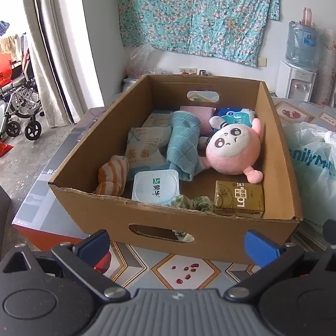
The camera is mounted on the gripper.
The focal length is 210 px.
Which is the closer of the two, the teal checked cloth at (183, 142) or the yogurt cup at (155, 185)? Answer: the yogurt cup
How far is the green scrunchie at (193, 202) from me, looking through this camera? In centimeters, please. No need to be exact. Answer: approx. 29 cm
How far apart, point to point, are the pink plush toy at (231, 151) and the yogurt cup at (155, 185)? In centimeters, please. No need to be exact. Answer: approx. 13 cm
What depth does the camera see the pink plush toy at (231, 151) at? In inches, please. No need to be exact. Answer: approx. 13 in
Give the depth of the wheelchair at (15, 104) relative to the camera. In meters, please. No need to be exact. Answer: approx. 1.23 m
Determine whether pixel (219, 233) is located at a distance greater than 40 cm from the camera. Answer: nope
